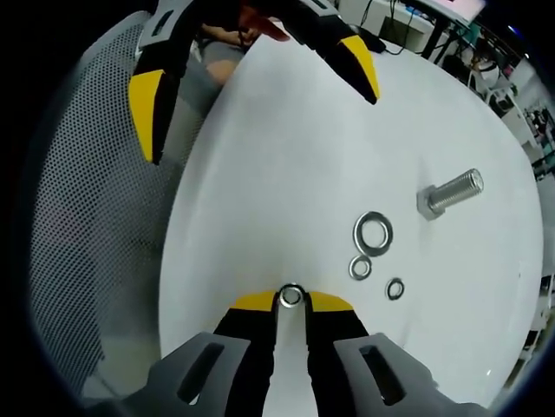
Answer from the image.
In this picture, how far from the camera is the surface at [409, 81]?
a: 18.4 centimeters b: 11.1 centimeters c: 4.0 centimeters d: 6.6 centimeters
a
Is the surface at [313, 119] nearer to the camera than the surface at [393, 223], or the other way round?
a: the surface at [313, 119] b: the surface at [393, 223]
b
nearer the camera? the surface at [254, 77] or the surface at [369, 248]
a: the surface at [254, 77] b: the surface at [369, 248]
b
